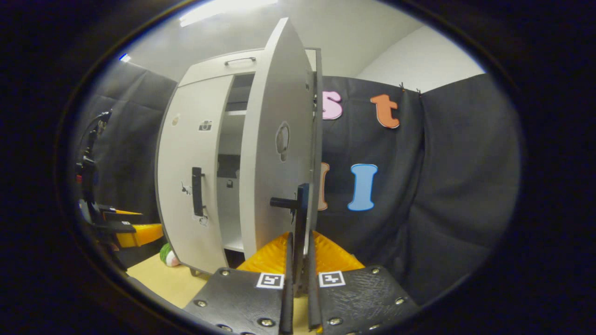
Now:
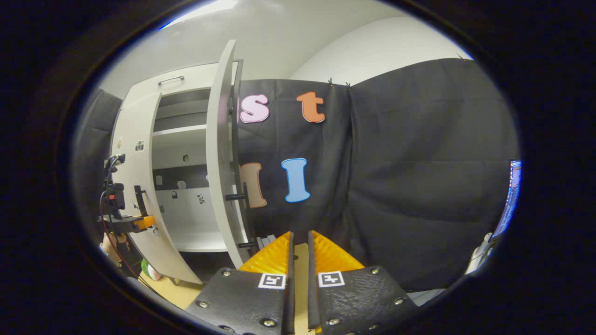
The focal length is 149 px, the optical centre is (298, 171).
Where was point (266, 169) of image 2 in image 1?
[334, 171]
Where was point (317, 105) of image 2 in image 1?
[391, 109]
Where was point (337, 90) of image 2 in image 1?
[409, 96]
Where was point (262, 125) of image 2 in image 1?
[334, 123]
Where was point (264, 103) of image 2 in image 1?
[337, 101]
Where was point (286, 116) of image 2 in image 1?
[358, 117]
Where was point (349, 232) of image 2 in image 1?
[398, 249]
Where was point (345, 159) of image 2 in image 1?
[415, 171]
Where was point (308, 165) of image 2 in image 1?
[379, 173]
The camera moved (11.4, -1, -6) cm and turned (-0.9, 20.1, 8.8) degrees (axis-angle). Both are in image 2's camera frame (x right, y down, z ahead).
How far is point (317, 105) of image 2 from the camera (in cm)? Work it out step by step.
Same point in image 1: (391, 109)
Lens distortion: too large to triangulate
Depth by eye ~ 111.0 cm
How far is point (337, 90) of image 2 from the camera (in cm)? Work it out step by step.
Same point in image 1: (409, 96)
Lens distortion: too large to triangulate
Depth by eye ~ 112.1 cm
